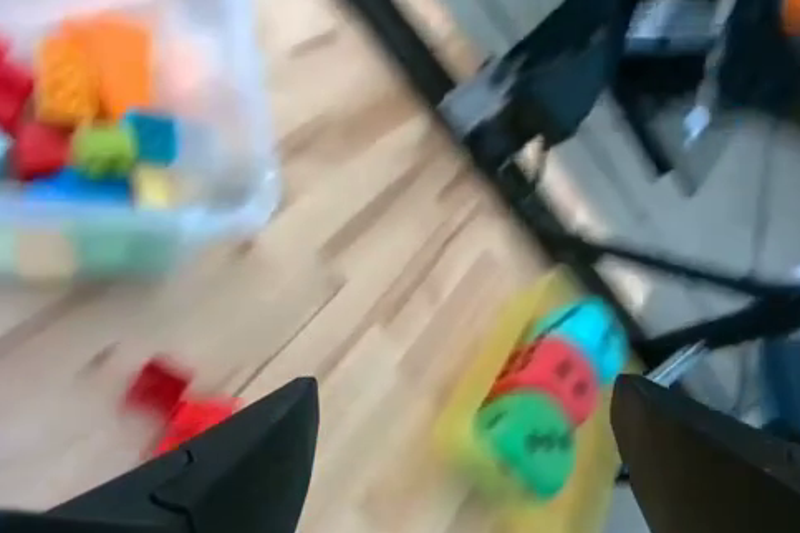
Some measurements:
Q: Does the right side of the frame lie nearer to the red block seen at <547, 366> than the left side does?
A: yes
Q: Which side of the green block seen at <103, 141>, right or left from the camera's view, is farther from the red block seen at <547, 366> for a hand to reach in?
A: left
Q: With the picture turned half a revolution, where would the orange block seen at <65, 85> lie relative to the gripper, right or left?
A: right
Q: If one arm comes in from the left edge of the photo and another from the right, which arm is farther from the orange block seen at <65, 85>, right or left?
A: right
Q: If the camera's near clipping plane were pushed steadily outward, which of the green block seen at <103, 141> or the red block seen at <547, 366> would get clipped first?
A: the green block
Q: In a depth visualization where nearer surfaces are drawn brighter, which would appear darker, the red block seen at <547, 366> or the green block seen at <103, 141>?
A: the red block
